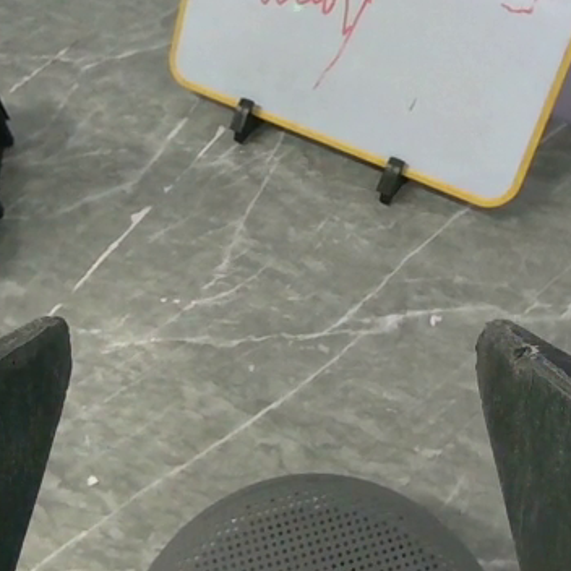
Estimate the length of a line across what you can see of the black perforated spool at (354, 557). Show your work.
Actual size: about 16.6 cm
Opposite edges: (158, 557), (474, 557)
Apparent size = 474 - 158 = 316 px
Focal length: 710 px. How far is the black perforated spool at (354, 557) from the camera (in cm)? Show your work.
Depth = focal length * actual size / apparent size = 710 * 16.6 / 316 = 37.3 cm
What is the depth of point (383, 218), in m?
0.592
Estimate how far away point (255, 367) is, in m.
0.513
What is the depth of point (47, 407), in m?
0.135
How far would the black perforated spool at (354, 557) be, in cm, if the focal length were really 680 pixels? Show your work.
Depth = focal length * actual size / apparent size = 680 * 16.6 / 316 = 35.7 cm
